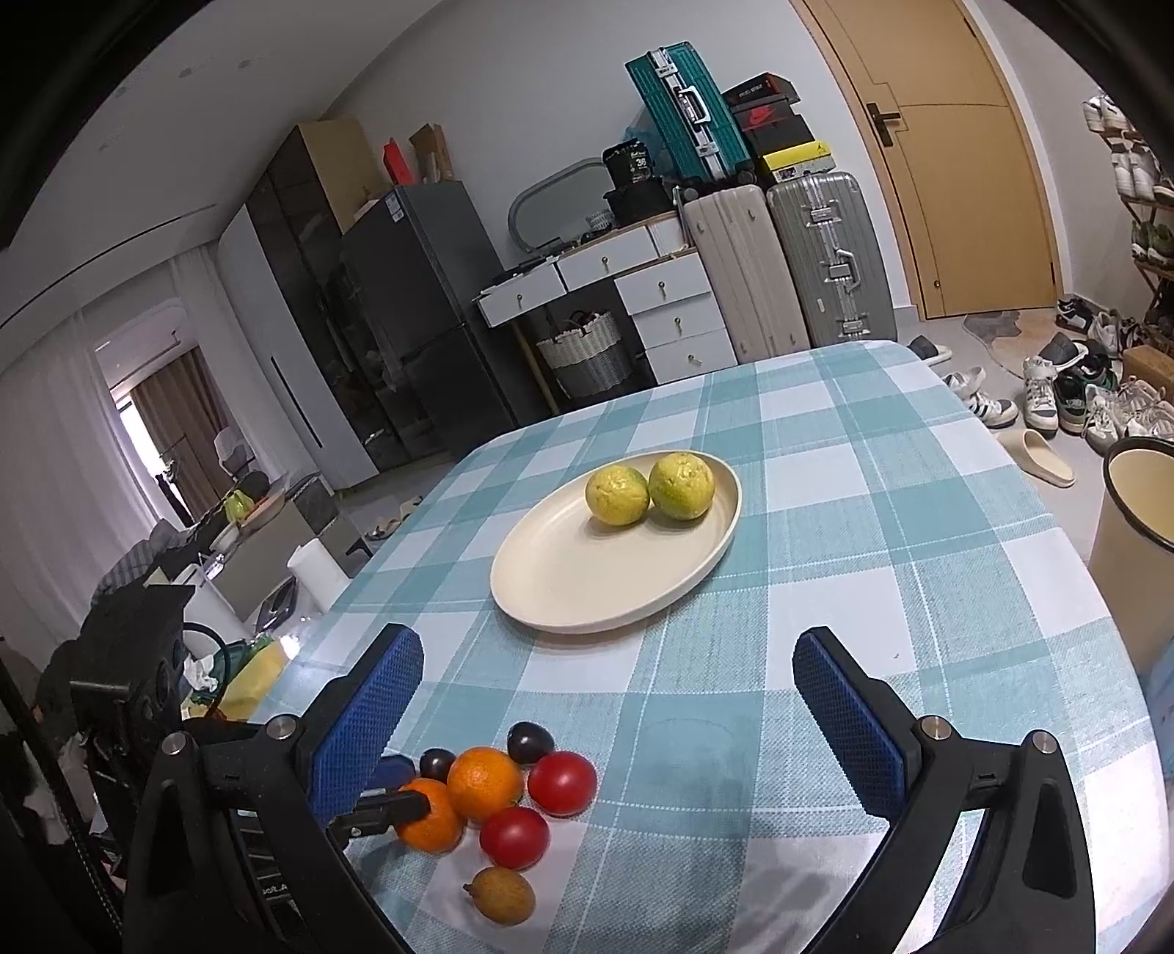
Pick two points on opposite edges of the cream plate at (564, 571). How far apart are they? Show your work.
Physical size ≈ 18.9 cm
Edge pixels: (490, 575), (738, 520)
Size in the image = √((738 - 490)² + (575 - 520)²) = 254 px
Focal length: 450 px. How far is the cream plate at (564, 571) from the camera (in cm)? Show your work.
Depth = focal length · physical size / size in the image = 450 · 18.9 / 254 = 33.5 cm
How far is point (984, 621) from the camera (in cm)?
16.2
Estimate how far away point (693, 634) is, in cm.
24.9
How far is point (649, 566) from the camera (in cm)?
31.2
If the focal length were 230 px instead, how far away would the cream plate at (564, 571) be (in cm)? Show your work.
Depth = focal length · physical size / size in the image = 230 · 18.9 / 254 = 17.1 cm
